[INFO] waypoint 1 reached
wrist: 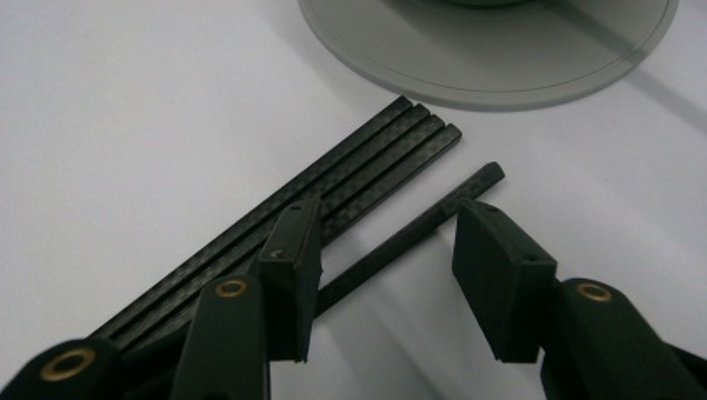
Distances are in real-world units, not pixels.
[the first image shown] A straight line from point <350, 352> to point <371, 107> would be 84 mm long.
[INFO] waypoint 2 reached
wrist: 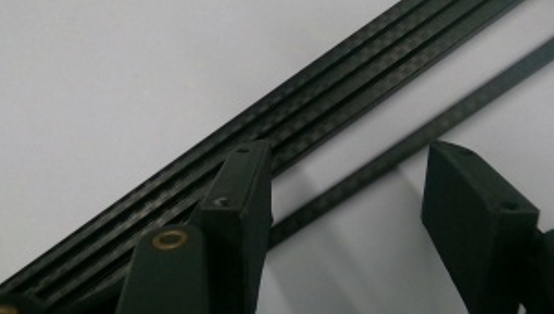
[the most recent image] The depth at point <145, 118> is 132 mm.
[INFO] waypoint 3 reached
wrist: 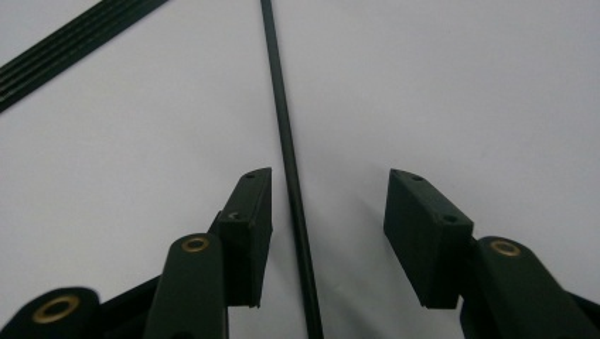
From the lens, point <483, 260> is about 61 mm away.
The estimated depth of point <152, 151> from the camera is 132 mm.
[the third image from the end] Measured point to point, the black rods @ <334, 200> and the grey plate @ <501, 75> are 77 mm apart.
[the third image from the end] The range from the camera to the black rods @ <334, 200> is 117 mm.
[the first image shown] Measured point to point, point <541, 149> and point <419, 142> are 43 mm apart.
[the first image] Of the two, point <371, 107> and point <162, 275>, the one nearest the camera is point <162, 275>.
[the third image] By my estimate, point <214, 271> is 57 mm from the camera.
